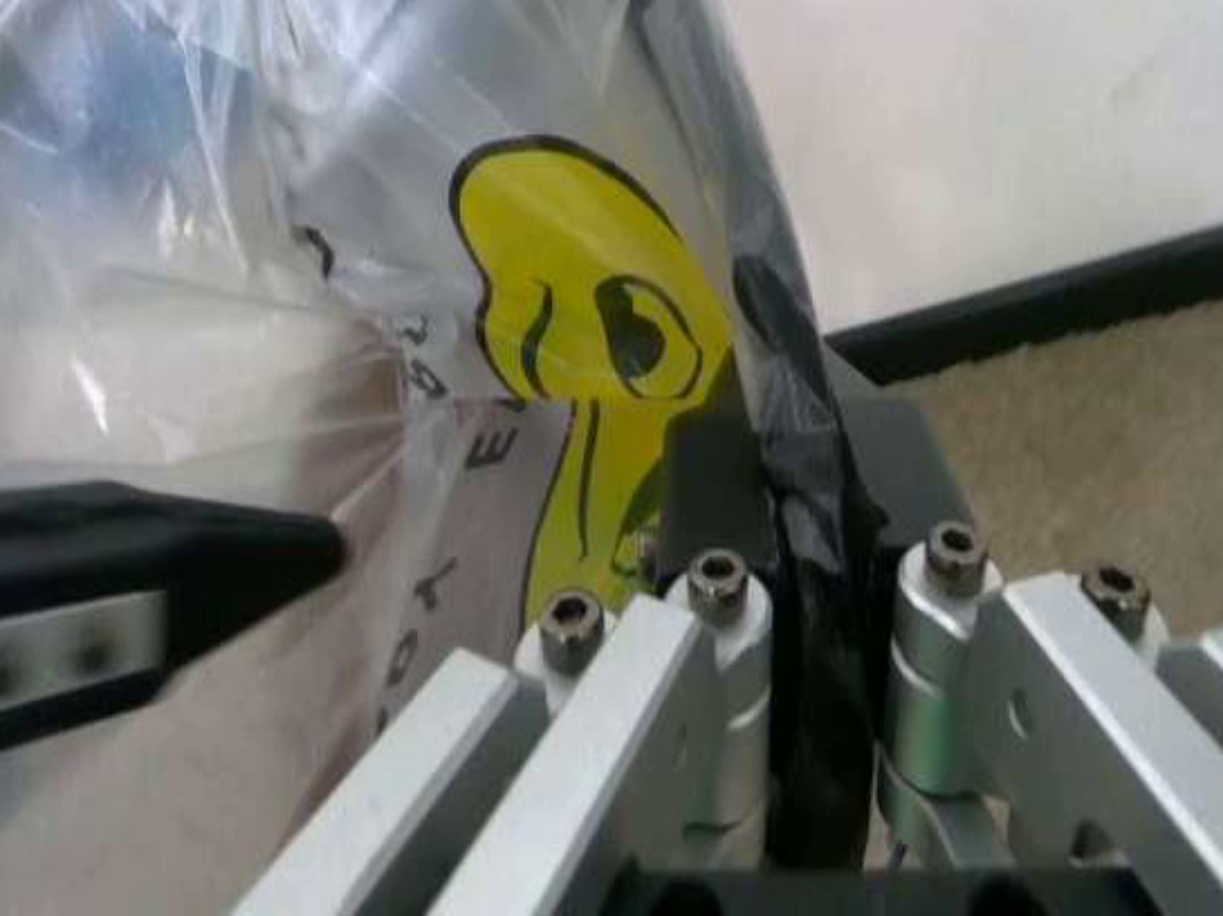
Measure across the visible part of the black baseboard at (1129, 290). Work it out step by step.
True size ≈ 4.4 cm
Edge pixels: (1119, 256), (1137, 316)
Size in the image = √((1137 − 1119)² + (316 − 256)²) = 63 px
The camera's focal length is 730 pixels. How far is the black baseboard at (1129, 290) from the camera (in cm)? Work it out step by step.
Distance = focal length × true size / size in the image = 730 × 4.4 / 63 = 51.0 cm
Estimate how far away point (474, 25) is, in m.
0.121
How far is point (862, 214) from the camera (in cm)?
46.9
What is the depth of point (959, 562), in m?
0.085
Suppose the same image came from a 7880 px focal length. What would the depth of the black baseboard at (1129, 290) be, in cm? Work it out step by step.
Distance = focal length × true size / size in the image = 7880 × 4.4 / 63 = 550.3 cm
